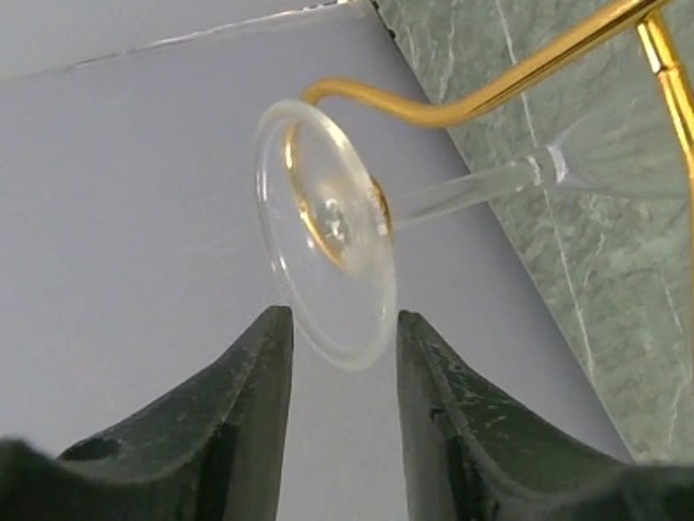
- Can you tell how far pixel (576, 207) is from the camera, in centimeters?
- 44.4 cm
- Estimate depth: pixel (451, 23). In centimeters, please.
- 48.0 cm
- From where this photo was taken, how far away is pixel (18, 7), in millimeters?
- 408 mm
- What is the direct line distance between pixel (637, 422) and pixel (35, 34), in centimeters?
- 47.5 cm
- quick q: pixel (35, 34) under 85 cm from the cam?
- Yes
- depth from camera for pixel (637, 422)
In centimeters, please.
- 46.6 cm
